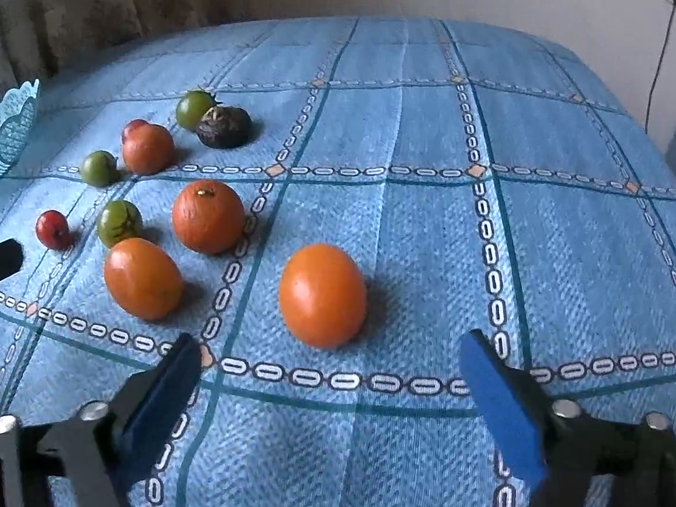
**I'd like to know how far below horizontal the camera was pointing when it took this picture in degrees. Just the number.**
51

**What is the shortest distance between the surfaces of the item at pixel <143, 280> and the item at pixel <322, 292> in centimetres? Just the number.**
4.9

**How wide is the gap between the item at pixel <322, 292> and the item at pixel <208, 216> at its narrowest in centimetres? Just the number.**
4.4

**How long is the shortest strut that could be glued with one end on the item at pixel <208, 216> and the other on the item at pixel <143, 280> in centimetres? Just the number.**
1.7

